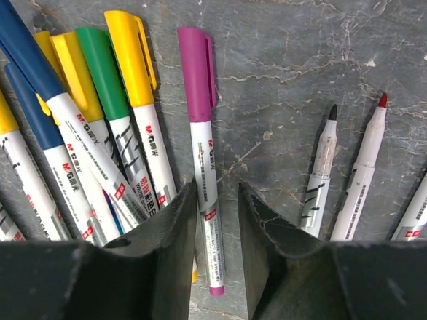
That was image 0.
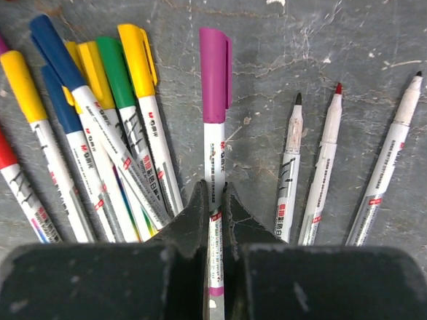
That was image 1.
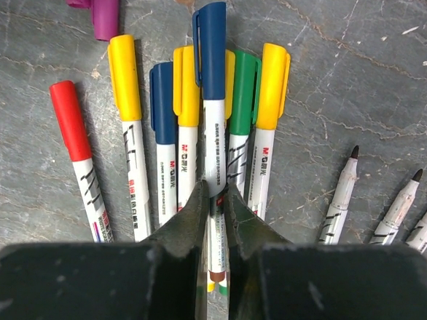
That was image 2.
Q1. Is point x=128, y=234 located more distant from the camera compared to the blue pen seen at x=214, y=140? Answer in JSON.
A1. {"result": true}

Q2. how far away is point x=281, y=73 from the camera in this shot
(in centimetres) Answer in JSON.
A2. {"result_cm": 13.8}

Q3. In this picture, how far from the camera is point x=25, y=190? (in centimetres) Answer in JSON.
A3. {"result_cm": 16.9}

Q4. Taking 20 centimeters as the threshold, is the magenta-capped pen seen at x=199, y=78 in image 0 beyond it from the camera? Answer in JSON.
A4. {"result": false}

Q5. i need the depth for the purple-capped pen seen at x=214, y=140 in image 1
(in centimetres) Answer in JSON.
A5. {"result_cm": 13.2}

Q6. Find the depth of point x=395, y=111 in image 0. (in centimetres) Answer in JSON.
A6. {"result_cm": 13.8}

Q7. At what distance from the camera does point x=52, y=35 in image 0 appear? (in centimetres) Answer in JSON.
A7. {"result_cm": 13.3}

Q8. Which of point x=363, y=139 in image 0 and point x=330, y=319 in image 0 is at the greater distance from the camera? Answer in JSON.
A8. {"result": "point x=363, y=139 in image 0"}

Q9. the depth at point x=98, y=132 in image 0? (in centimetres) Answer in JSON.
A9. {"result_cm": 13.4}

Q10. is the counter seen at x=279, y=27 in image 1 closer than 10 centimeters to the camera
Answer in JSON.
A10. {"result": false}

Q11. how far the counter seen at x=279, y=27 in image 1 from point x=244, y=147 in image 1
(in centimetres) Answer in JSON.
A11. {"result_cm": 7.4}

